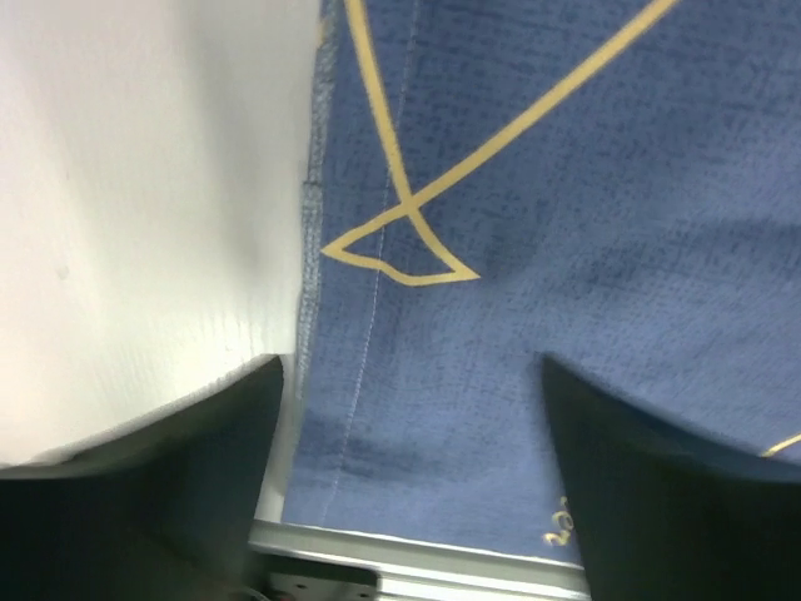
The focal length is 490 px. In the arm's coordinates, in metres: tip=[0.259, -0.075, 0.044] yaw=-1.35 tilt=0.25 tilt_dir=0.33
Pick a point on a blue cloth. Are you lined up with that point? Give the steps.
Blue cloth: at (630, 232)
Going straight down, the gripper lands at: (412, 316)
Offset right in the image ≈ 0.066 m
Offset up in the image ≈ 0.033 m
Image right, in the arm's axes = (cos(yaw), sin(yaw)) = (cos(-1.35), sin(-1.35)) = (0.219, -0.976)
Image up, in the arm's axes = (-sin(yaw), cos(yaw)) = (0.976, 0.219)
Move = offset right × image right + offset up × image up = 0.066 × (0.219, -0.976) + 0.033 × (0.976, 0.219) = (0.047, -0.057) m
New position = tip + move = (0.259, -0.075) + (0.047, -0.057) = (0.306, -0.132) m
Distance to move = √(0.047² + (-0.057)²) = 0.074 m
Lined up (within 0.02 m)? 0.074 ≥ 0.02, so no
